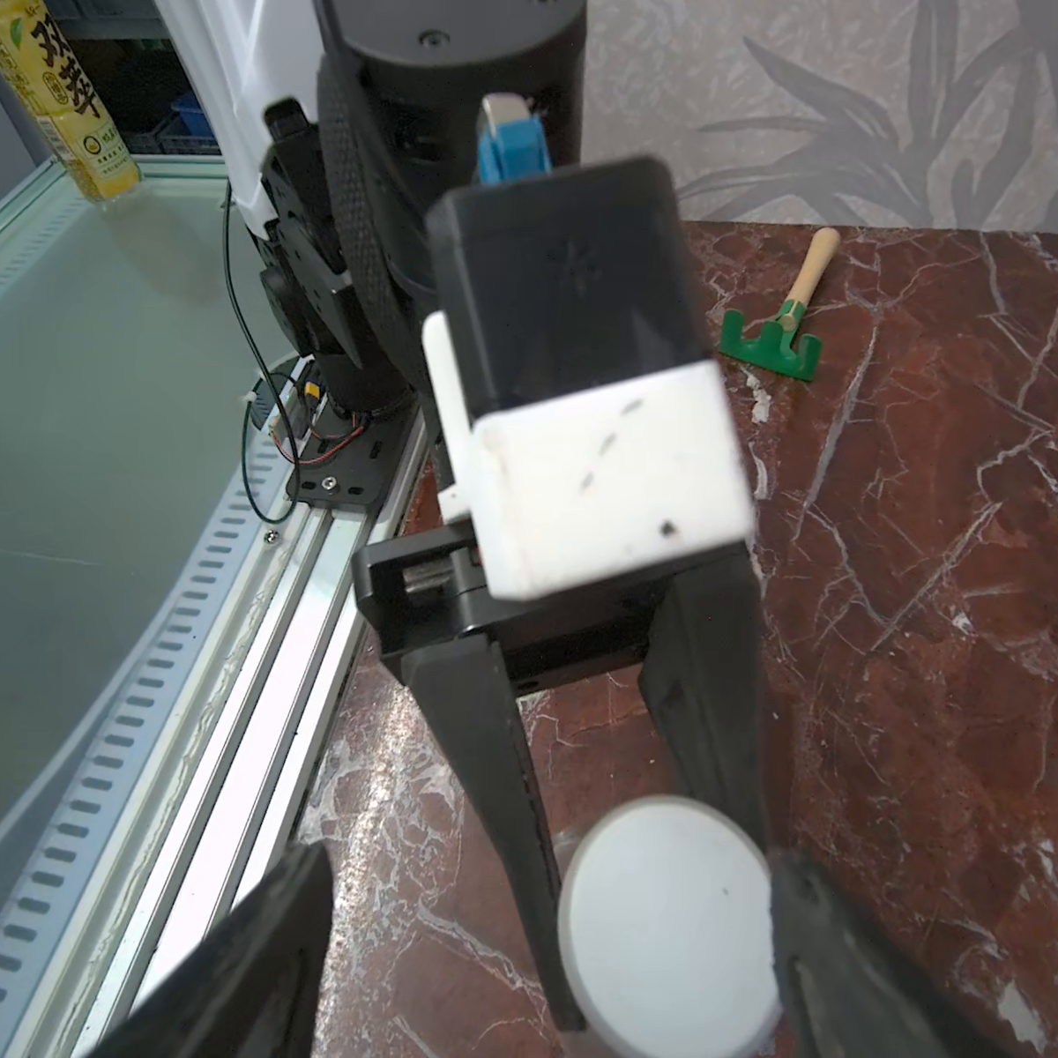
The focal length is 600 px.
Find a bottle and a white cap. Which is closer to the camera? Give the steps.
Bottle: pixel (19, 34), depth ≈ 52.5 cm
White cap: pixel (666, 938), depth ≈ 10.0 cm
Comparison: 10.0 < 52.5
Closer to the camera: white cap
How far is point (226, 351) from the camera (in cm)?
51.9
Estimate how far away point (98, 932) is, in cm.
29.3
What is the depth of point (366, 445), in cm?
43.4
